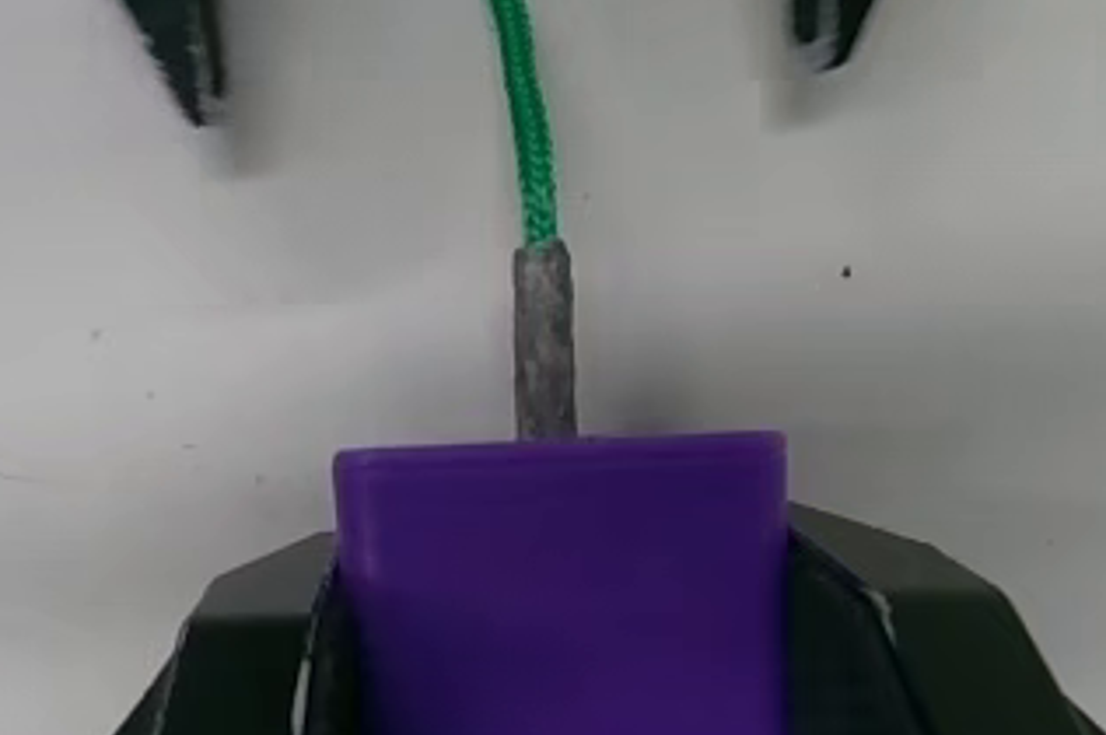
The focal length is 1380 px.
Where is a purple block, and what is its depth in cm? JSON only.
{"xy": [568, 603], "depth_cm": 8.6}
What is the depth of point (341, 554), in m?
0.088
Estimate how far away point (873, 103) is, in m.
0.115
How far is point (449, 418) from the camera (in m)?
0.111
